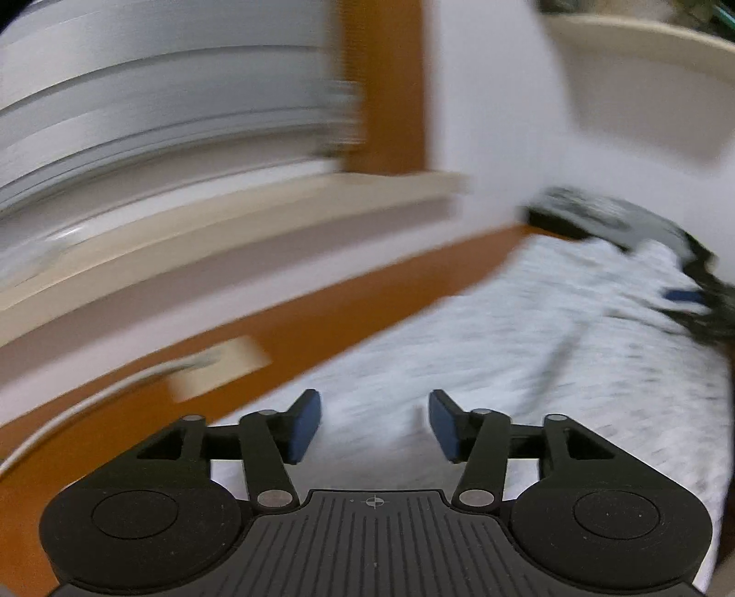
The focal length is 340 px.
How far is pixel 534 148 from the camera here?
0.589 meters

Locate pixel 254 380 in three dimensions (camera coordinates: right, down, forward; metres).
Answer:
(-0.092, 0.056, 0.250)

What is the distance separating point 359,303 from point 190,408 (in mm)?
195

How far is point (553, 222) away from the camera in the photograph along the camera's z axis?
0.571 metres

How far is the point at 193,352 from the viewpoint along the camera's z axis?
27.9cm

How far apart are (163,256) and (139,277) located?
25 millimetres

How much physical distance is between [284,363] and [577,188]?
0.817m

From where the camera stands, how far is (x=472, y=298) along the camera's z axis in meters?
0.325

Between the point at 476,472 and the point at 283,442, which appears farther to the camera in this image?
the point at 283,442

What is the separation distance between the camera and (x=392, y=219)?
16.42 inches

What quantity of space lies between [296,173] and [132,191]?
0.680 ft

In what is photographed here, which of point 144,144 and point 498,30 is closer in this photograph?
point 144,144

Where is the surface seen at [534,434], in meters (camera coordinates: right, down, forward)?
(0.045, 0.035, 0.084)

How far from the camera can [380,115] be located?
352mm

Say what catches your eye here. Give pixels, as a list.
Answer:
- white cable (157,370)

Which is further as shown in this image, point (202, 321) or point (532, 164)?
point (532, 164)

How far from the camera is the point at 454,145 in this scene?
1.434 feet

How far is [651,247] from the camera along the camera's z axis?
14.87 inches
